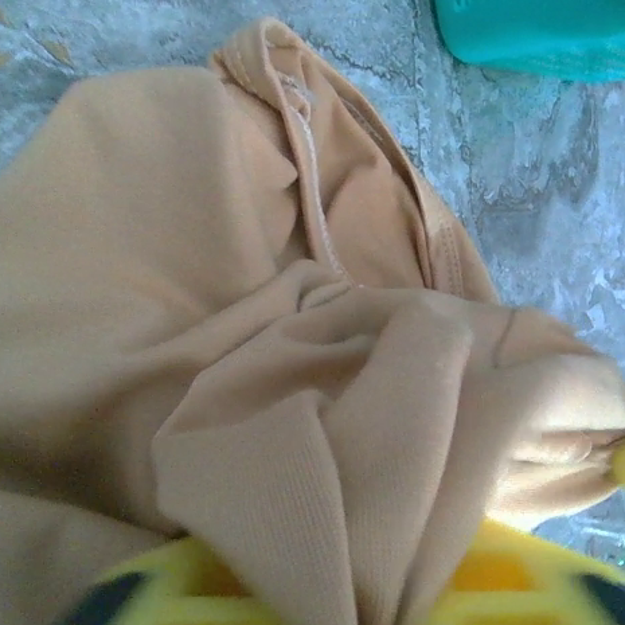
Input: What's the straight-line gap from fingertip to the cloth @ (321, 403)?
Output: About 0.025 m
